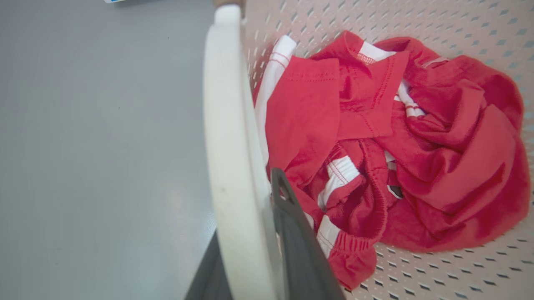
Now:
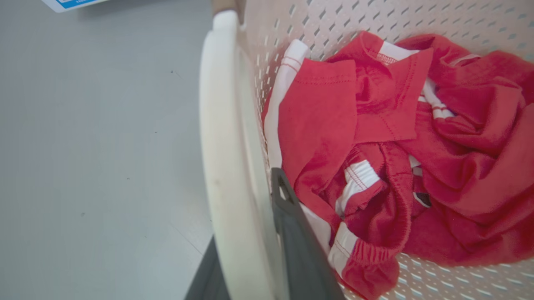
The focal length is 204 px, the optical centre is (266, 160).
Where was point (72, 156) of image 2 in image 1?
[86, 69]
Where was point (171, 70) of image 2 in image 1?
[142, 26]
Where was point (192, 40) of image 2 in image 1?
[154, 10]
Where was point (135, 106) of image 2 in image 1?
[122, 44]
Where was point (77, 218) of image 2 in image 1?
[89, 101]
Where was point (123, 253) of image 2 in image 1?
[116, 119]
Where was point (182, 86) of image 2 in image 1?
[149, 34]
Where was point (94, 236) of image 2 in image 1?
[99, 110]
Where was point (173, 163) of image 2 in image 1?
[144, 73]
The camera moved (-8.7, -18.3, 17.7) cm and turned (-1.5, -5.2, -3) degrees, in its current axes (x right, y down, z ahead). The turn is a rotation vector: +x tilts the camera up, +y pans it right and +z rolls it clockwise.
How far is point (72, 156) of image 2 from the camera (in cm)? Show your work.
In image 1: (86, 69)
Lens distortion: too large to triangulate
Estimated depth ~ 19.5 cm
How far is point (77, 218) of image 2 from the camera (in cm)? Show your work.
In image 1: (89, 101)
Lens distortion: too large to triangulate
Estimated depth ~ 18.9 cm
